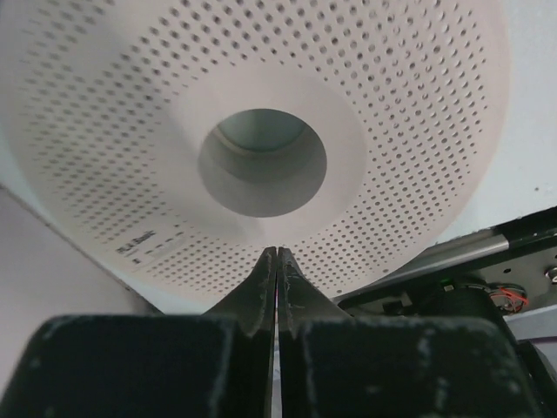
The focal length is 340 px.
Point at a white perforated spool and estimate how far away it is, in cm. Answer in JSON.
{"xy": [117, 87], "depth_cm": 11.7}
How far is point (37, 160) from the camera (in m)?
0.13
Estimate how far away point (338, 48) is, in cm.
11.4
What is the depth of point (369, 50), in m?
0.12
